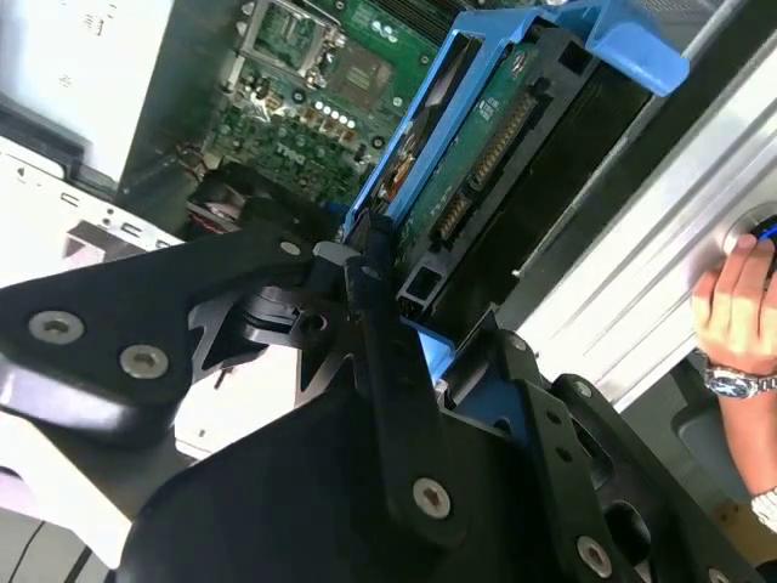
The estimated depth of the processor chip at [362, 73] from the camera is 381 mm.
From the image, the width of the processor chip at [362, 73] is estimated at 42 mm.
